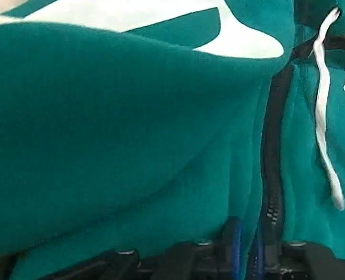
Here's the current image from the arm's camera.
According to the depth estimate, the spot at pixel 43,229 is 10 cm from the camera.
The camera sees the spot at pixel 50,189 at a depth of 10 cm.
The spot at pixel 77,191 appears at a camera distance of 11 cm.
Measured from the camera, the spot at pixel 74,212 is 11 cm away.
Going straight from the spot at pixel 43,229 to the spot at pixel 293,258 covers 7 cm.
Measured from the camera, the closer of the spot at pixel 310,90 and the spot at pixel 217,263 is the spot at pixel 217,263.
